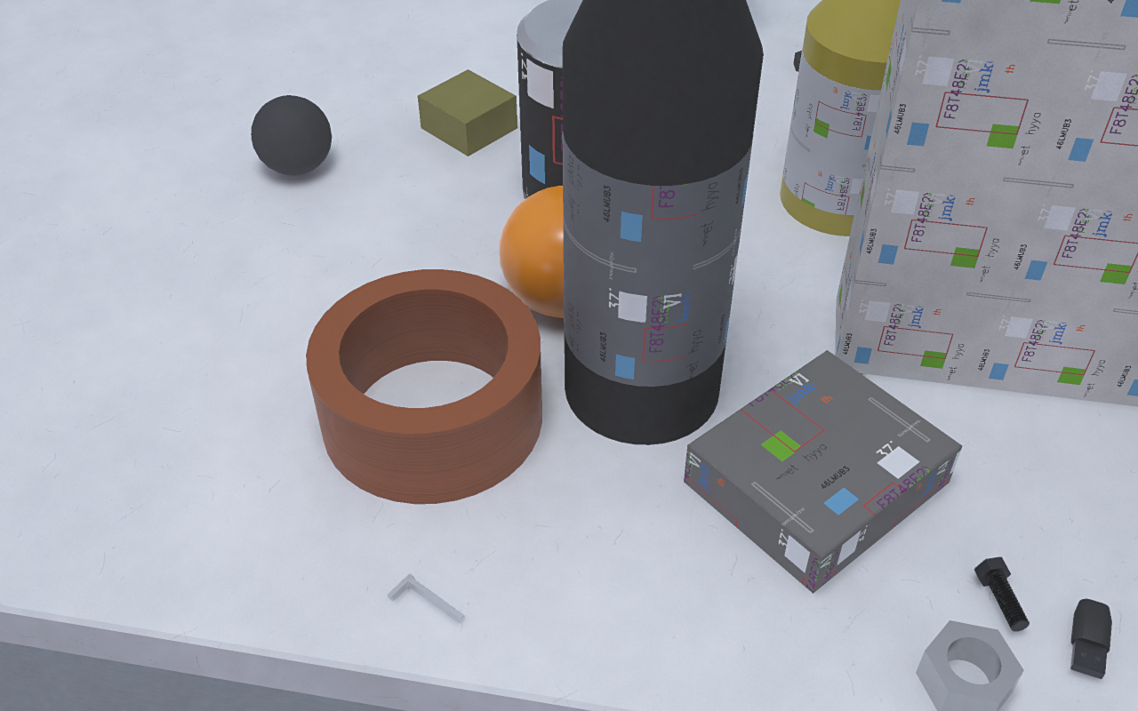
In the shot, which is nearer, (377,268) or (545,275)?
(545,275)

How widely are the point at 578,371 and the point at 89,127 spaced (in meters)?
0.39

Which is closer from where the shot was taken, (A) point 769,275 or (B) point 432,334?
(B) point 432,334

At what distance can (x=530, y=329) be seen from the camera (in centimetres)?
53.3

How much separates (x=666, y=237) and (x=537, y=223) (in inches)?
4.90

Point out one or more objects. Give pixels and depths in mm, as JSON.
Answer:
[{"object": "USB stick", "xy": [1091, 637], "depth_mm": 464}, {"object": "hex key", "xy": [427, 595], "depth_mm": 485}]

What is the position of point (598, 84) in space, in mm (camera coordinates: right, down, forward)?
(11, -98, 421)

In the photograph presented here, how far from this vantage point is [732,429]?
0.52 meters

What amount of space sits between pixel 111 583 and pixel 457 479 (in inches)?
5.96

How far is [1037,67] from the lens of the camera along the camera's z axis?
1.475 feet

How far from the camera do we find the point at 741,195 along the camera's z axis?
47.0 cm

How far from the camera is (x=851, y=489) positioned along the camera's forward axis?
0.49 m

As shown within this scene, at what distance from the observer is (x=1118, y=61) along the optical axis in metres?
0.44

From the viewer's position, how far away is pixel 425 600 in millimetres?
488

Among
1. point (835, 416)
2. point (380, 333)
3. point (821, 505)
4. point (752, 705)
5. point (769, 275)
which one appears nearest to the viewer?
point (752, 705)

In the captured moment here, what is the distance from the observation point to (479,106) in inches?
27.77

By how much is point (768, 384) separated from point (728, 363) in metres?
0.02

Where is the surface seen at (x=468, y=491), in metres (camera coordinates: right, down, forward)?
(-0.045, 0.061, 0.523)
